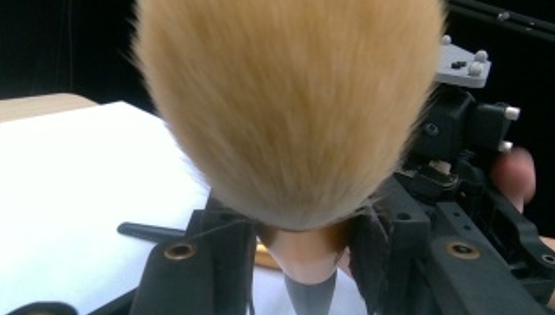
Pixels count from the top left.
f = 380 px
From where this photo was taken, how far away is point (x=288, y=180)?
2.5 inches.
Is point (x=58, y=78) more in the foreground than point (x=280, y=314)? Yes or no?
No.
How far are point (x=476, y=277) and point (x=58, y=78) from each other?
60.2 inches.
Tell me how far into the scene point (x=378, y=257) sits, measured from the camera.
3.1 inches.
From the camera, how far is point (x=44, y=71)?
50.2 inches.
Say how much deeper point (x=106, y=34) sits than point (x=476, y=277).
47.8 inches.
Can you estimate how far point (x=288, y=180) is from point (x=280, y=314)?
9.9 inches.
